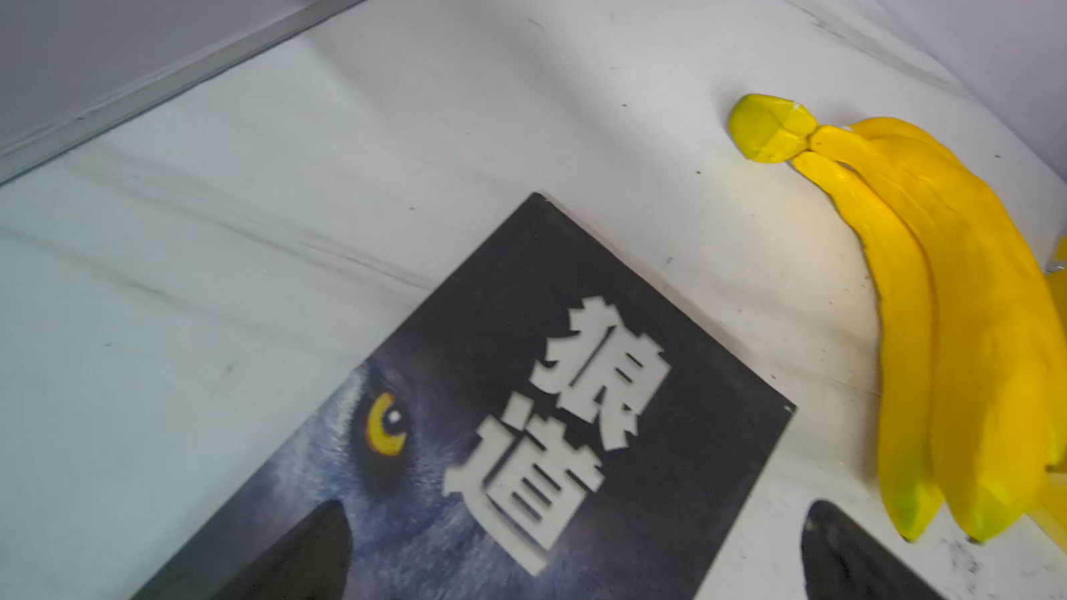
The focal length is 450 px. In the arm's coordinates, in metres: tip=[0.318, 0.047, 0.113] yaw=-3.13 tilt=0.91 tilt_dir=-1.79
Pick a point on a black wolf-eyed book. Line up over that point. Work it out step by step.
Black wolf-eyed book: pixel (506, 432)
Where the gripper would land: (522, 507)
Gap right in the picture ≈ -0.007 m
Gap up in the picture ≈ 0.024 m
Picture right, in the arm's axes = (cos(yaw), sin(yaw)) = (cos(-3.13), sin(-3.13)) = (-1.000, -0.012)
Picture up, in the arm's axes = (-sin(yaw), cos(yaw)) = (0.012, -1.000)
Move = gap right × picture right + gap up × picture up = -0.007 × (-1.000, -0.012) + 0.024 × (0.012, -1.000) = (0.007, -0.024) m
Target = tip + move = (0.318, 0.047) + (0.007, -0.024) = (0.325, 0.023) m
Distance to move = √(0.007² + (-0.024)²) = 0.025 m
Already lined up (within 0.02 m)? 0.025 ≥ 0.02, so no
